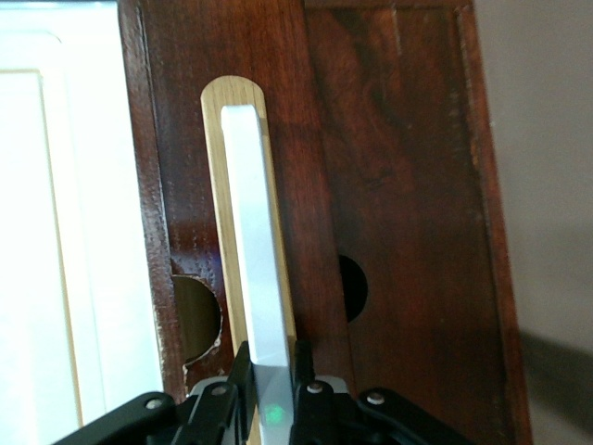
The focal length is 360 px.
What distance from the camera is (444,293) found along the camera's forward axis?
8.09 inches

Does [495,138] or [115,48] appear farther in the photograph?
[495,138]

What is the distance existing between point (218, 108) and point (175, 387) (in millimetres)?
143

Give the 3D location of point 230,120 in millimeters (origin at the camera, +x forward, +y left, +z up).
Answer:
(152, 29, 45)

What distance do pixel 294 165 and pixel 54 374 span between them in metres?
0.16

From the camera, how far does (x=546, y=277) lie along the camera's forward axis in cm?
18.7

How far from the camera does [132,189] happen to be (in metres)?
0.18

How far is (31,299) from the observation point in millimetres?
180

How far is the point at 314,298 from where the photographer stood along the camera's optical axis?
0.597 ft

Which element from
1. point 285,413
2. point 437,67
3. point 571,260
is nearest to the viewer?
point 285,413

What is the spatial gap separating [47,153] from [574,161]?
25.3cm

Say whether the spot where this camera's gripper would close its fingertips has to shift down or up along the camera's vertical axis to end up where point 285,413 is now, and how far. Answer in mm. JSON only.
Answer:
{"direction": "down", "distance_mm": 19}

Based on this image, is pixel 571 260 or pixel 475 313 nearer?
pixel 571 260

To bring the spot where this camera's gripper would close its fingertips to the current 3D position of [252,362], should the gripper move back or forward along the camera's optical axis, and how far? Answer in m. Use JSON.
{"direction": "back", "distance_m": 0.025}

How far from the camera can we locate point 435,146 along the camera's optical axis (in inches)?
8.03

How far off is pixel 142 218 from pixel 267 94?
0.09m

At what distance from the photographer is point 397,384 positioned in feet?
0.67

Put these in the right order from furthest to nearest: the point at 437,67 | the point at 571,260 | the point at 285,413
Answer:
the point at 437,67, the point at 571,260, the point at 285,413

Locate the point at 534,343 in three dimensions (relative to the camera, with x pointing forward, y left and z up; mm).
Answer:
(201, -132, -65)

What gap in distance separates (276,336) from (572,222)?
147mm

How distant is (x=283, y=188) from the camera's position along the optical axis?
18.4 cm

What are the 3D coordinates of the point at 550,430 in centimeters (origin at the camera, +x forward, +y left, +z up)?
(19.9, -14.0, -11.3)

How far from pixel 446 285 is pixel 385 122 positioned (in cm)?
9.9

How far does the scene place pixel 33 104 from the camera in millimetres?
178

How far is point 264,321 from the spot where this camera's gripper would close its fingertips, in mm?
26

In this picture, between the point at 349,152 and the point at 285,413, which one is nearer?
the point at 285,413

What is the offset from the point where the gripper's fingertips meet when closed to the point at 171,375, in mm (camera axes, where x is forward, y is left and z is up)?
(21, 54, -24)
